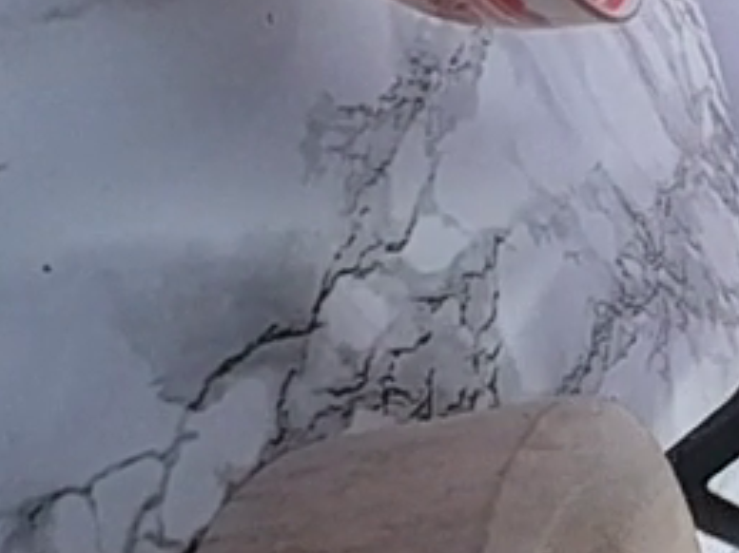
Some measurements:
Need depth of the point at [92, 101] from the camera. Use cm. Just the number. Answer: 13.8
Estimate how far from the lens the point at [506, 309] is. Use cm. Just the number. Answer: 23.7
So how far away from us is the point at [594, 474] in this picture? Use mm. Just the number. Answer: 135
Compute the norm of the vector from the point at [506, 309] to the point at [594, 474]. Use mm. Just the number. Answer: 104
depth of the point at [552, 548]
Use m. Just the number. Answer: 0.120
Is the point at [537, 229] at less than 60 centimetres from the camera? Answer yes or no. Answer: yes
